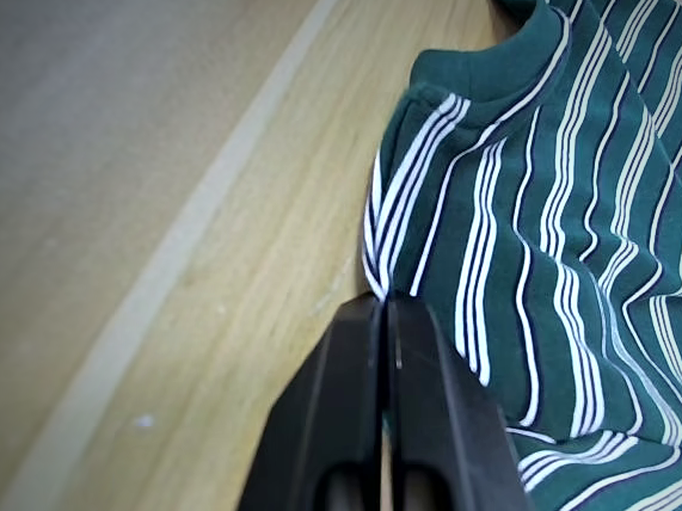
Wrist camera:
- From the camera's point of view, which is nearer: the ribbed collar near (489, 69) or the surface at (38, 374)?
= surface at (38, 374)
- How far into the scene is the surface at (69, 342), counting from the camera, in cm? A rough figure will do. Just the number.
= 7
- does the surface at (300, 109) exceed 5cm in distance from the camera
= Yes
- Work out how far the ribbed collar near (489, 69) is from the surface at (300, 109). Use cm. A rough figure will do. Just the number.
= 8
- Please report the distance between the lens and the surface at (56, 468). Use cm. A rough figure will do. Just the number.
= 6
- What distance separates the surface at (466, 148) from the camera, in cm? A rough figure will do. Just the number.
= 12
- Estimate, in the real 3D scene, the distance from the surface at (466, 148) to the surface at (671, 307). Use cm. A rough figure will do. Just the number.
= 14
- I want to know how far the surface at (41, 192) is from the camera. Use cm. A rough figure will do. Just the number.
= 7
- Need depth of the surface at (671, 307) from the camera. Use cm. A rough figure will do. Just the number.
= 17
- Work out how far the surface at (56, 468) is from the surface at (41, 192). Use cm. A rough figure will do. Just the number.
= 5
